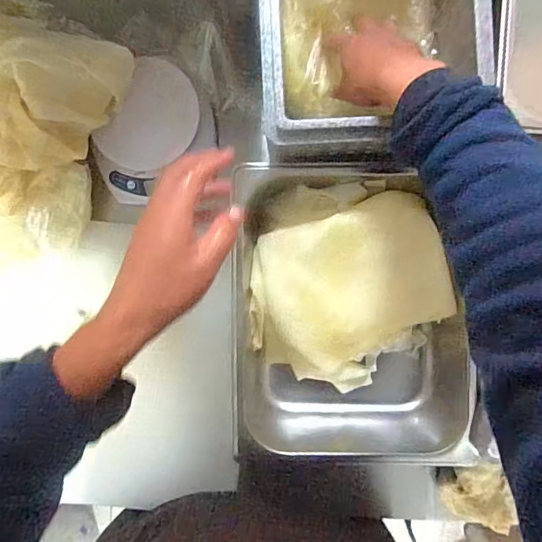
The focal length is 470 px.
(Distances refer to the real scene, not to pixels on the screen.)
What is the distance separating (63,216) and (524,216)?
19.48 inches

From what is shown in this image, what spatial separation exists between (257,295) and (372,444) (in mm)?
236

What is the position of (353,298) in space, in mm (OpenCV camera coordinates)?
(95, 31, 542)

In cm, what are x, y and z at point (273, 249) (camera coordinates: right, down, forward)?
(0.2, -2.5, 53.1)

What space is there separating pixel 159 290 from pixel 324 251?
23.8 centimetres

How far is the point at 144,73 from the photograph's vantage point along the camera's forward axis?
21.68 inches

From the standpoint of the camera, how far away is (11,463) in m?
0.325

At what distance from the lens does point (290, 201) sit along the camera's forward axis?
546 mm

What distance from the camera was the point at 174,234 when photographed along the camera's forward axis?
1.133ft

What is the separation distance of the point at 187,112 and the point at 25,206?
21.8cm

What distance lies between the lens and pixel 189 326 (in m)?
0.647

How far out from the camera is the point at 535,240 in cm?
30.3

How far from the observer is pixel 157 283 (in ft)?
1.110

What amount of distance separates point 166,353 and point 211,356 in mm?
62

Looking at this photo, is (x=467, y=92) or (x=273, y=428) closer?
(x=467, y=92)

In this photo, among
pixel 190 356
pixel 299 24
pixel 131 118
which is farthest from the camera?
pixel 190 356

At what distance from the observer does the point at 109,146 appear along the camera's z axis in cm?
58.1

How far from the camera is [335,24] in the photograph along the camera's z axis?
526 millimetres

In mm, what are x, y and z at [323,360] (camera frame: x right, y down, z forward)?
(63, 108, 567)

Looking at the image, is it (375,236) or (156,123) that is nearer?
(375,236)

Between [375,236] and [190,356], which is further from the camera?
[190,356]

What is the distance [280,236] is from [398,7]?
298mm

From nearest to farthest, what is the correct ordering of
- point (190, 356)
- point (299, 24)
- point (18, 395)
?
point (18, 395)
point (299, 24)
point (190, 356)
